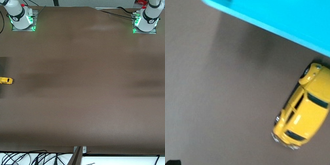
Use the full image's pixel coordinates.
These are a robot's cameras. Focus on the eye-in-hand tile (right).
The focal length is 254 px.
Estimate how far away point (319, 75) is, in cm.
30.3
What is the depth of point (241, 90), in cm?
31.6
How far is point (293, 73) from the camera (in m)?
0.319
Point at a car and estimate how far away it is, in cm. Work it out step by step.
Pixel: (308, 107)
Opposite edges: (290, 96), (325, 117)
Span in pixels = √((325 - 290)² + (117 - 96)²) = 41 px
True span ≈ 5.0 cm
Distance = focal length × true span / span in pixels = 254 × 5.0 / 41 = 31.0 cm
